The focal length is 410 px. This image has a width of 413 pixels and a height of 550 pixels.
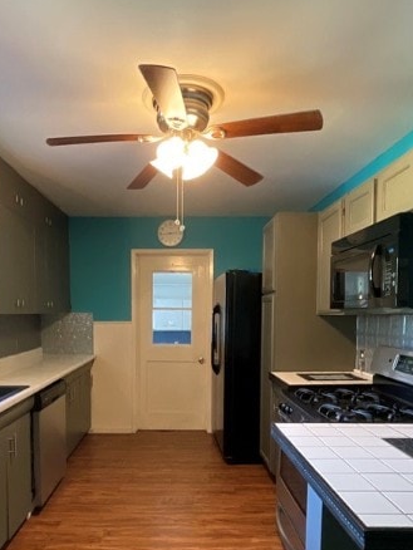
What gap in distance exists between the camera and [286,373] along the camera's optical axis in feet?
10.6

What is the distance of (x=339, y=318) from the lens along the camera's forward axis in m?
3.48

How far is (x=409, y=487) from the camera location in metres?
1.03

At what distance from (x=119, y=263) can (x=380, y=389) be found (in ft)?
10.1

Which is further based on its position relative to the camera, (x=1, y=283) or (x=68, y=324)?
(x=68, y=324)

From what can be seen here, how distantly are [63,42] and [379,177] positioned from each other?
5.66ft

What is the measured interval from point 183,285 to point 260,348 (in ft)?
4.74

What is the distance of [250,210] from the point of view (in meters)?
4.62

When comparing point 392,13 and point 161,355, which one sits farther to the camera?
point 161,355

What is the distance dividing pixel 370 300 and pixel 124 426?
333cm

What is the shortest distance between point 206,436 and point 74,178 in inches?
117

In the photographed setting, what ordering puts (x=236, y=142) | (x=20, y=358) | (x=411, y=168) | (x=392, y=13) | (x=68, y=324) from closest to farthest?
1. (x=392, y=13)
2. (x=411, y=168)
3. (x=236, y=142)
4. (x=20, y=358)
5. (x=68, y=324)

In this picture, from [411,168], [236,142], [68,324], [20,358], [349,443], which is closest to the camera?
[349,443]

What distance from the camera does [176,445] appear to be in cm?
410

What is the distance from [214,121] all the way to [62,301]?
266 centimetres

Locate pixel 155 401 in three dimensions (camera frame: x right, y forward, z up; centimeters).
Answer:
(-62, 470, -151)

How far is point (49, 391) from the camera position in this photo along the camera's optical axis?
292 cm

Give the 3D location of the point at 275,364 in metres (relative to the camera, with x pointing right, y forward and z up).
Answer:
(0.55, 3.33, -0.74)

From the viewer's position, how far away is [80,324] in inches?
182

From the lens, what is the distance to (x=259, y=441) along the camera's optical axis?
368 cm

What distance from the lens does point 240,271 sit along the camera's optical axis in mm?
3844

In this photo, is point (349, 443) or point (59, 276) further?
point (59, 276)

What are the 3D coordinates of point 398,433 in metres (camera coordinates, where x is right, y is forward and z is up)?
(0.71, 1.53, -0.60)
